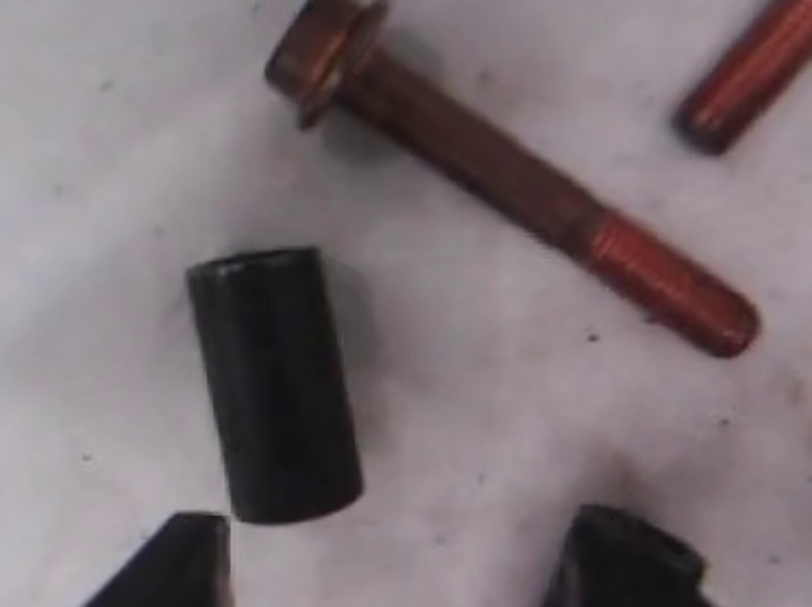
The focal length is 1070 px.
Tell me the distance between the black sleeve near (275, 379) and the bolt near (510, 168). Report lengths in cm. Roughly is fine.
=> 4 centimeters
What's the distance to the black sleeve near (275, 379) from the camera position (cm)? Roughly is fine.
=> 14 centimeters
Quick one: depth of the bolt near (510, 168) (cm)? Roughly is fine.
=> 14 centimeters
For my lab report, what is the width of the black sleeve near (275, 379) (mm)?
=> 18 millimeters
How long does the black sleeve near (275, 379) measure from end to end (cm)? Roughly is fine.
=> 3 centimeters
